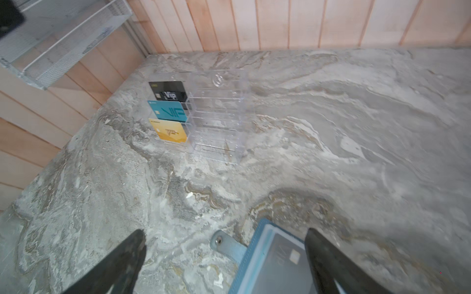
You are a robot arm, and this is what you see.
Operator: If a push sent the teal card near (169, 111) sliding away from the dark card near (285, 264), which direction would it head from the camera's viewpoint, right or left?
Robot: Left.
Operator: From the camera's view, to catch the gold card near (169, 130) before it topples sideways into the dark card near (285, 264), put the support on its left or right side?
Robot: Right.
Operator: Applying a synthetic depth-of-field filter focused right near the lens, which would lose more detail, the teal card near (169, 111) or the dark card near (285, 264)?
Robot: The teal card.
Operator: Does `assert z(the dark card near (285, 264)) >= z(the gold card near (169, 130))` pass, with z the distance along the camera's optical axis?
Robot: No.
